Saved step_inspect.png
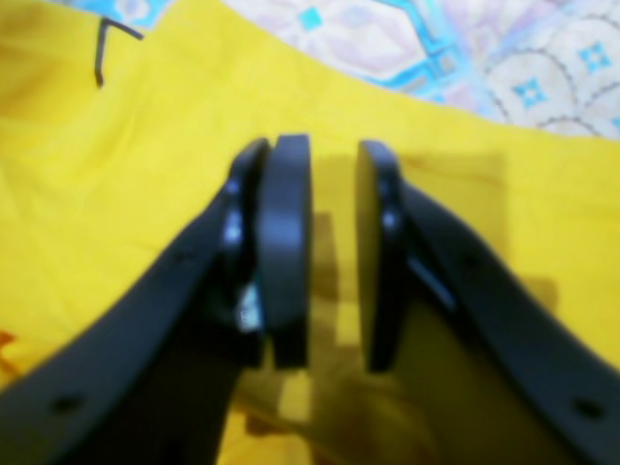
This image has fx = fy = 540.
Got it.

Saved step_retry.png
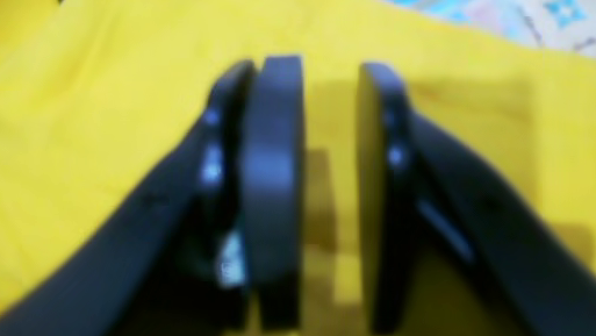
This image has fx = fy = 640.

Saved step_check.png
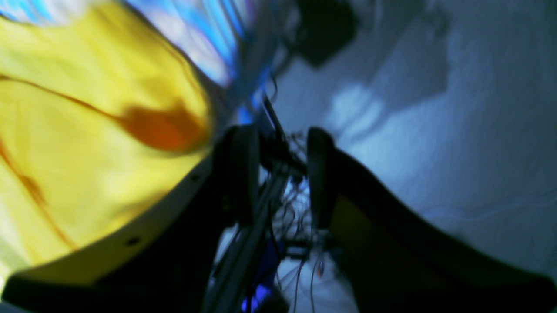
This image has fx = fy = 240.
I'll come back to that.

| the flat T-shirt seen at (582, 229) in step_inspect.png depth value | 16.0 cm. |
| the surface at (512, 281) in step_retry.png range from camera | 6.9 cm. |
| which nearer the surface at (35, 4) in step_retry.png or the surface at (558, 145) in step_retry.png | The surface at (558, 145) in step_retry.png. |
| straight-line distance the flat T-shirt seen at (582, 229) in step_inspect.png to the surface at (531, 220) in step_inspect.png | 1.6 cm. |
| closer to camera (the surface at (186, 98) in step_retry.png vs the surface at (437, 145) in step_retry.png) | The surface at (437, 145) in step_retry.png. |
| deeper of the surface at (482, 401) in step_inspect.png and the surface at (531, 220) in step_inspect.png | The surface at (531, 220) in step_inspect.png. |
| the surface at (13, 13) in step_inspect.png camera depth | 17.6 cm. |
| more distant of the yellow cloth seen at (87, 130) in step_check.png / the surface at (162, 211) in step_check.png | The yellow cloth seen at (87, 130) in step_check.png. |
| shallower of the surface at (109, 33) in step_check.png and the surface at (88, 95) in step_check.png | The surface at (109, 33) in step_check.png. |
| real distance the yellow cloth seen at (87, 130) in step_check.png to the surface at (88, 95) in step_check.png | 2.6 cm. |
